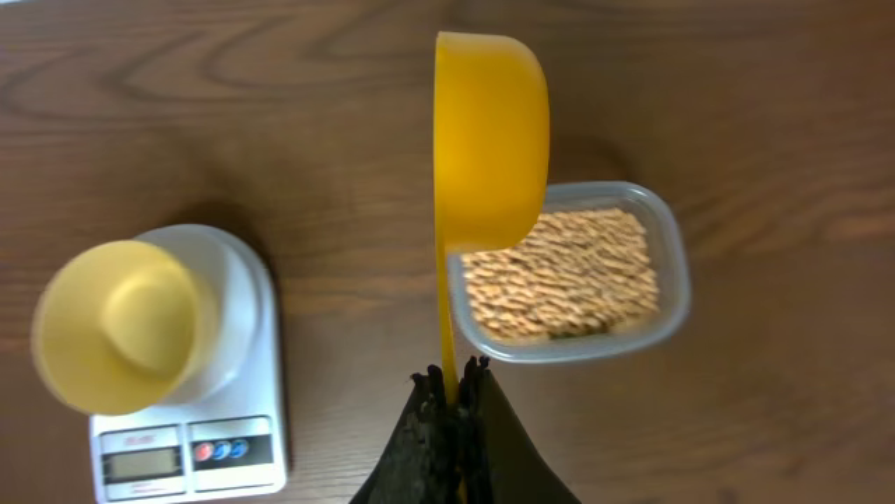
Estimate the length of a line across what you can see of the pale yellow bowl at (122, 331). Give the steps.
True size: about 12.1 cm
Edges: (49, 388), (186, 269)
Size in pixels = sqrt((186 - 49)^2 + (388 - 269)^2) = 181 px
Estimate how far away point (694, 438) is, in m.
0.361
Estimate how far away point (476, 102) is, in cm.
10.4
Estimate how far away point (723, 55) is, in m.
0.411
